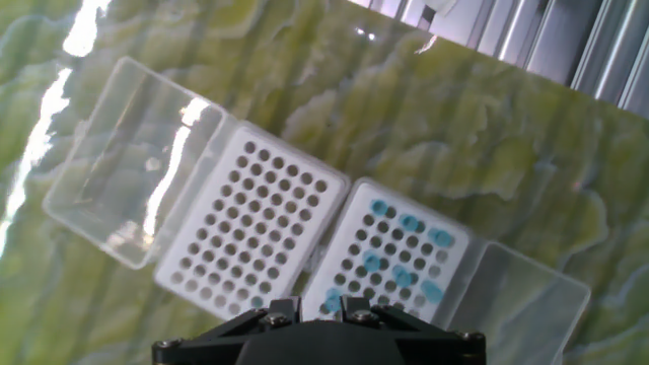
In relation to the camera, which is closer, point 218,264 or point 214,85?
point 218,264

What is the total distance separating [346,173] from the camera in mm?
351

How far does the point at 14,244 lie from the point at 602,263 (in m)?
0.450

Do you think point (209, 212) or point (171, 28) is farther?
point (171, 28)

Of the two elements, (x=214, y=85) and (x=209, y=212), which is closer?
(x=209, y=212)

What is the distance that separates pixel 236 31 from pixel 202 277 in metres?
0.183

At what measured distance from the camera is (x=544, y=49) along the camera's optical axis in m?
0.353

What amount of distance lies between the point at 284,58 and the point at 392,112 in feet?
0.303

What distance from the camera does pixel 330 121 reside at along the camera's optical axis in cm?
35.0

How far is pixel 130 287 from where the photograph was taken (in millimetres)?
351

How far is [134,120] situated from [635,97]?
1.258 feet

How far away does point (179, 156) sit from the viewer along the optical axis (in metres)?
0.349

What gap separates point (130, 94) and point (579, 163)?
1.134 ft

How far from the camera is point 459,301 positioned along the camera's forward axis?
0.351 m

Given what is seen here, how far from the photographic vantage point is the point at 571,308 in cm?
35.4

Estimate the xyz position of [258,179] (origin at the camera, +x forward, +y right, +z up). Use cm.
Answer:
(29.6, -4.6, -0.1)

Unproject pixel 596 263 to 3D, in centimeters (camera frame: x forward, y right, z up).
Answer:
(35.4, 20.6, -6.5)

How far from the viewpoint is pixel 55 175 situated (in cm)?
35.0

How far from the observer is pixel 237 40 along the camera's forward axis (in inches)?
13.70

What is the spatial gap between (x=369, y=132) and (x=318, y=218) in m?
0.090

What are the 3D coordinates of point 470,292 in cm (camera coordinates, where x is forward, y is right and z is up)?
(35.2, 10.9, -8.7)
